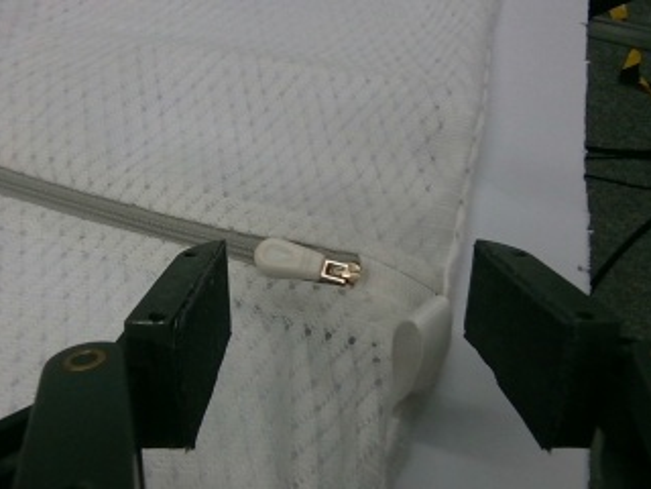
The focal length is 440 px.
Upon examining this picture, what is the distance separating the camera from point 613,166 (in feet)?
3.202

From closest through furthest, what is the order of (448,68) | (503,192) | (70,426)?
(70,426), (503,192), (448,68)

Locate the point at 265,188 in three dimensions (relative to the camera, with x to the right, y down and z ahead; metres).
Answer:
(-0.020, -0.019, 0.149)

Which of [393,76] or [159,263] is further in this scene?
[393,76]

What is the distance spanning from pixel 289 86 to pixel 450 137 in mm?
64

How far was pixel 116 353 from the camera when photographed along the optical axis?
0.206 ft

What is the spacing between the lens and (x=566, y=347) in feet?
0.221

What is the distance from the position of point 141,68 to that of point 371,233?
0.368 feet

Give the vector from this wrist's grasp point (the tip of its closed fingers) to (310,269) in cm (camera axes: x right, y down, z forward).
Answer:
(-1.0, 0.1, 1.8)

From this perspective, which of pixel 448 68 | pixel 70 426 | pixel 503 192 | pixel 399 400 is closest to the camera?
pixel 70 426

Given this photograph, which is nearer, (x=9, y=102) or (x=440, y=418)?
(x=440, y=418)

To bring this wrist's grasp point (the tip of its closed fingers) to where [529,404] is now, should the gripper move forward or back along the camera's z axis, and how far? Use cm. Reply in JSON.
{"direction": "back", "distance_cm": 3.6}

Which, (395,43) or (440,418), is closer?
(440,418)

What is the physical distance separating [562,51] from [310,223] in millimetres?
136

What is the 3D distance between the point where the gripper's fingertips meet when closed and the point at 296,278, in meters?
0.024

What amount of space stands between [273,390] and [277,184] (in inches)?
2.64

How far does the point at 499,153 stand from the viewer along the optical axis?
161 mm

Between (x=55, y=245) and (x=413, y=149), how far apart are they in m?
0.124

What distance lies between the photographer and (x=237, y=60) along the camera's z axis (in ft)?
0.574

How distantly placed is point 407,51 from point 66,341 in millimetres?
162

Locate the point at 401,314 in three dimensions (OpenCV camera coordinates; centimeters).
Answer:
(2.2, 2.1, 13.0)

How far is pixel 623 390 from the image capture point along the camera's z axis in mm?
65

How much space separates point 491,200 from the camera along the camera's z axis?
15.2cm

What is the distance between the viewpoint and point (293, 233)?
0.140m

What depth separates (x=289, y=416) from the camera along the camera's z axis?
116 mm

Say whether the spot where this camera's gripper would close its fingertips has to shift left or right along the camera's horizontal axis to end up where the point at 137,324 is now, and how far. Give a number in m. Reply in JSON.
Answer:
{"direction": "left", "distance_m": 0.033}

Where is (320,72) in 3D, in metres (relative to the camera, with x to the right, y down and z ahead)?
(-0.002, -0.068, 0.174)
